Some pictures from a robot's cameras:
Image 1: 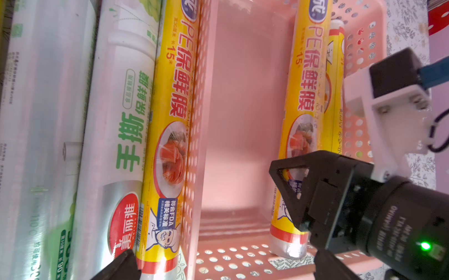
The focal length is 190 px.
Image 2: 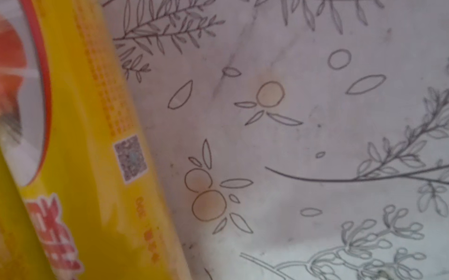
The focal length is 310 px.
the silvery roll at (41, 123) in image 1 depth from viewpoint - 138 mm
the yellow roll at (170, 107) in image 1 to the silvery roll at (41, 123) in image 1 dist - 92 mm
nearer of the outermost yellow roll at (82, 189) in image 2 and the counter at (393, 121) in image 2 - the outermost yellow roll
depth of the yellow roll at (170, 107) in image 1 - 179 mm
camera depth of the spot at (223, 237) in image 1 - 215 mm
